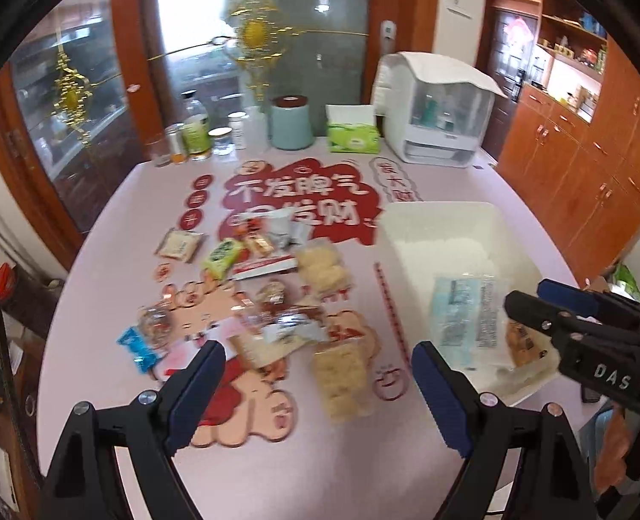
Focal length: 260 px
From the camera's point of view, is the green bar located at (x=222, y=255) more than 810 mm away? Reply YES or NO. NO
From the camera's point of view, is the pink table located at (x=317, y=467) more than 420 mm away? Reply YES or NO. NO
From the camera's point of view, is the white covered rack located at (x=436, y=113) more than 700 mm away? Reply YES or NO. NO
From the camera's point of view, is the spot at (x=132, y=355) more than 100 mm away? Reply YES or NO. YES
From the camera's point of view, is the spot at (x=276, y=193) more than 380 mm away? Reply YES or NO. YES
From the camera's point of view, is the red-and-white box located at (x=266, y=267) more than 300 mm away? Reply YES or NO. YES
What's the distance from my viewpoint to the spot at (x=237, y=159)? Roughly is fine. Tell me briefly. About 622 mm from the camera.
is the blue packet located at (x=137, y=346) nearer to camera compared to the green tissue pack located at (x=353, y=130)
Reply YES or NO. YES
